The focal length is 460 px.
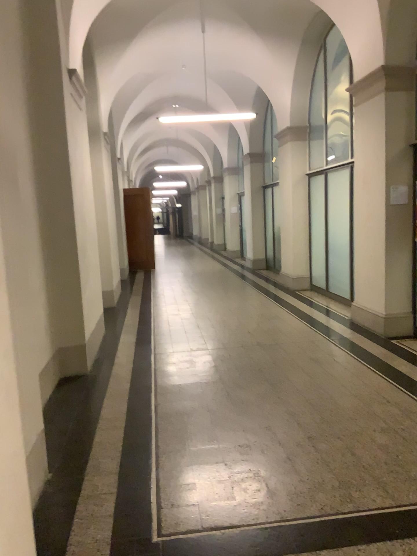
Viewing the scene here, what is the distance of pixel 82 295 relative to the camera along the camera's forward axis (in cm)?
471

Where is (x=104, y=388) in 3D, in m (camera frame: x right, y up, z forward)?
(-0.92, -1.04, 4.11)

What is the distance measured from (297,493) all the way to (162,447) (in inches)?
36.9

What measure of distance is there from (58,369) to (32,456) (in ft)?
7.16

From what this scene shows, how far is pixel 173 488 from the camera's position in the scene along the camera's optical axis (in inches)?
101

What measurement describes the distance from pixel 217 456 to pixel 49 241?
2654 millimetres

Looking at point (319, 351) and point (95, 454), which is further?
point (319, 351)

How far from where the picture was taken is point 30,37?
420 cm

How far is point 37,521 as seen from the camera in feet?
7.51

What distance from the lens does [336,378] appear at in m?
4.07

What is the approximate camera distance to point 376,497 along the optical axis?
7.86 ft

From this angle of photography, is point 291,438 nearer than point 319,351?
Yes

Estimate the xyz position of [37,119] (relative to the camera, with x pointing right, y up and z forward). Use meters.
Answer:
(-1.57, 1.40, 4.26)

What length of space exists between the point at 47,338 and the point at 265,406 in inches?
84.8

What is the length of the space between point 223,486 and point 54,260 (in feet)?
9.19

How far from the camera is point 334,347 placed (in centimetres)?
491

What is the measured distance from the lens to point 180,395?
151 inches

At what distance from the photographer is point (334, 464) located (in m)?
2.71

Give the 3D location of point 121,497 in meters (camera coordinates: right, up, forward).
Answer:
(-0.46, -1.21, 2.49)

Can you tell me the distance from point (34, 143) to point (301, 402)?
129 inches
